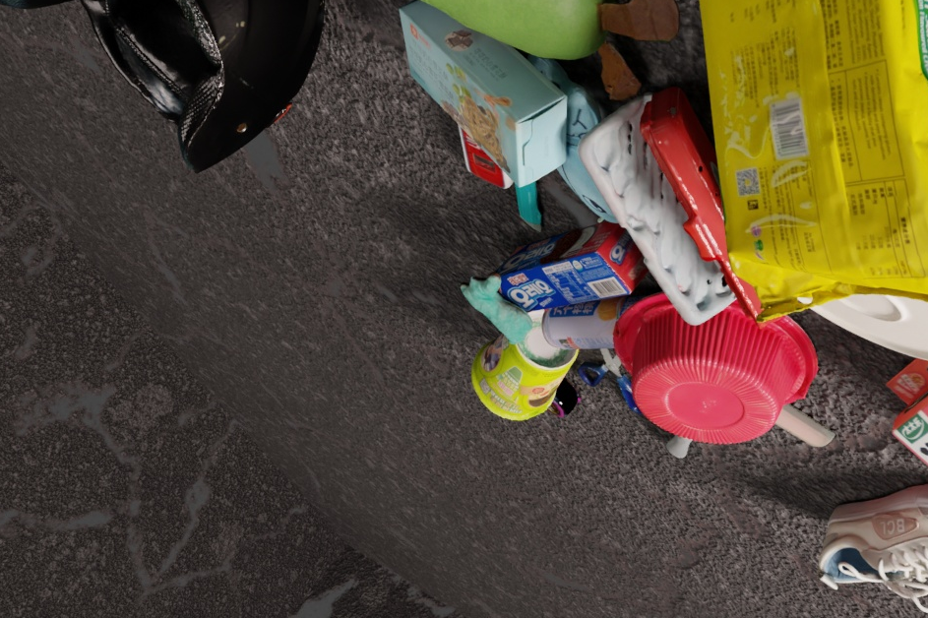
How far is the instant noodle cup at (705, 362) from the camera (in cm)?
83.7
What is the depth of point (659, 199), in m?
0.667
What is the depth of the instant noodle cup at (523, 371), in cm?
107.3
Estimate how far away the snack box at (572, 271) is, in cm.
91.4
